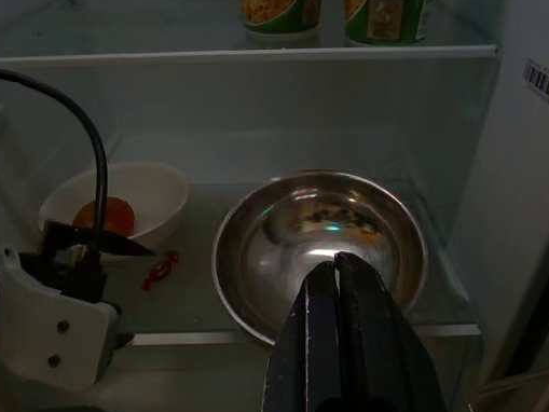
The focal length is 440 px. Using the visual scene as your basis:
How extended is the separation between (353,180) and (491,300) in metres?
0.155

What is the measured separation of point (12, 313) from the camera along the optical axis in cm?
23.3

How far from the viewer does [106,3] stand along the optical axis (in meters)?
0.491

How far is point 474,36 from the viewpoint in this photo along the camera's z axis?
1.072 ft

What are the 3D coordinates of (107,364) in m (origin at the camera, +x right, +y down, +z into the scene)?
(-0.088, 0.084, 0.238)

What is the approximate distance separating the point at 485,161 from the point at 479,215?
0.046 meters

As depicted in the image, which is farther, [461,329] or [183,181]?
[183,181]

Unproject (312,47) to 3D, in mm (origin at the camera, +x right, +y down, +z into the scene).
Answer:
(29, -120, 328)

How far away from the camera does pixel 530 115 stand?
0.900 feet

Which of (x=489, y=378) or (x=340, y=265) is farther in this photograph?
(x=489, y=378)

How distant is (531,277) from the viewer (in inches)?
11.44

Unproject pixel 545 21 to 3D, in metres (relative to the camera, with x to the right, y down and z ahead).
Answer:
(0.163, -0.111, 0.251)

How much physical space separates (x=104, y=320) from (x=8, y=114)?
0.301 metres

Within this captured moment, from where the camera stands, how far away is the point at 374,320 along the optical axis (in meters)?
0.078

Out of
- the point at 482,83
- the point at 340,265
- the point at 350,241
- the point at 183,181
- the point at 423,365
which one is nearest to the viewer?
the point at 423,365

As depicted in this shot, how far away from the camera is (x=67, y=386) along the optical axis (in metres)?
0.231

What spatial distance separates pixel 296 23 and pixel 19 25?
0.928 ft

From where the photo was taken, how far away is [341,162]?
23.18 inches

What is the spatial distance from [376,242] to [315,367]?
1.134 feet

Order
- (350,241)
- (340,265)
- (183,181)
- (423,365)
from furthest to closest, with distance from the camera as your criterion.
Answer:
(183,181), (350,241), (340,265), (423,365)

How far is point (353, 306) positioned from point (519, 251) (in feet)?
0.893

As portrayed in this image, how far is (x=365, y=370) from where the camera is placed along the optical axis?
0.226ft

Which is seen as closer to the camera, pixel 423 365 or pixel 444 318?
pixel 423 365
